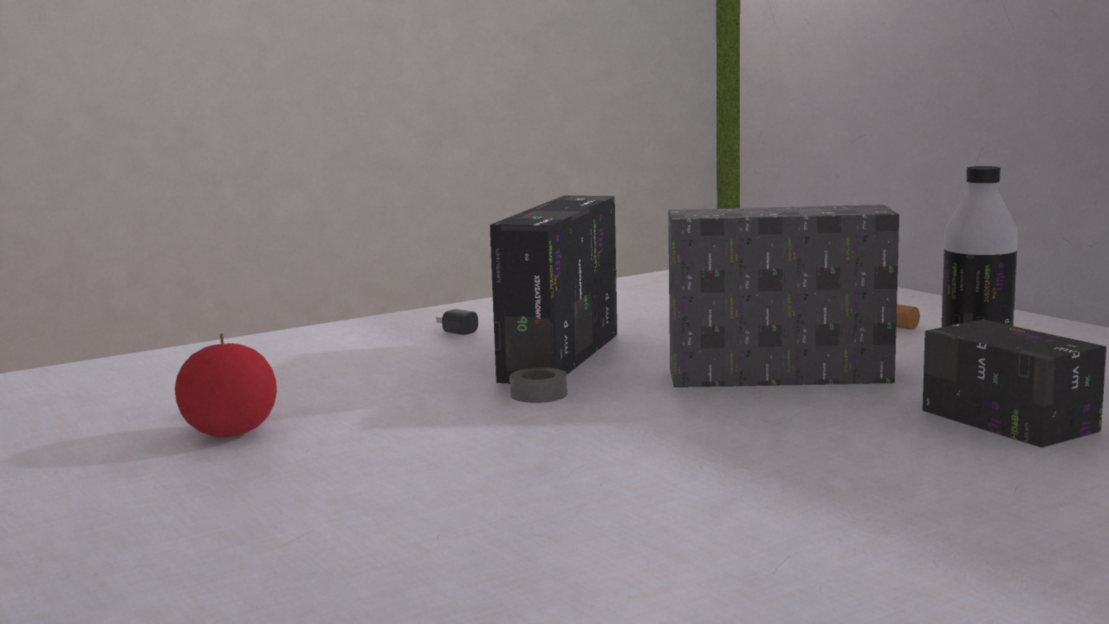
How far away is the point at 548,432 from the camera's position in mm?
1083

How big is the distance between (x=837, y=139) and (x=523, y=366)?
662 millimetres

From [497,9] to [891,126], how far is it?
2.608 metres

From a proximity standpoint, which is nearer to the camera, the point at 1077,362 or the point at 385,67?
the point at 1077,362

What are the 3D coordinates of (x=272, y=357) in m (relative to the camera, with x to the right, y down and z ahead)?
(-0.297, 0.048, 1.367)

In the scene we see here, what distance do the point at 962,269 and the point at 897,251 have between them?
8.1 centimetres

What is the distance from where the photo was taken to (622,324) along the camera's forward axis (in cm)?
147.1

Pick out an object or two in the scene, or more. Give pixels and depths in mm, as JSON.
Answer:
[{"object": "box", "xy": [1014, 381], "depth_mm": 1021}, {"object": "charger", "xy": [459, 321], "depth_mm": 1432}]

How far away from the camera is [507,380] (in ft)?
4.057

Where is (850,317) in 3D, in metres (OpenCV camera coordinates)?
(0.271, 0.005, 1.187)

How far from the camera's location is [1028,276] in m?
1.464

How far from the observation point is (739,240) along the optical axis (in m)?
1.176

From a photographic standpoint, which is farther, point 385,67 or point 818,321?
point 385,67

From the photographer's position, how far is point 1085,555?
0.805m

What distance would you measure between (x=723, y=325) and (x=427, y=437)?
29.9 cm

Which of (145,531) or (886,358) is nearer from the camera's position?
(145,531)

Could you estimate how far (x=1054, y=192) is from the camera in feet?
4.659

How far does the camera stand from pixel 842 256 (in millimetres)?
1176
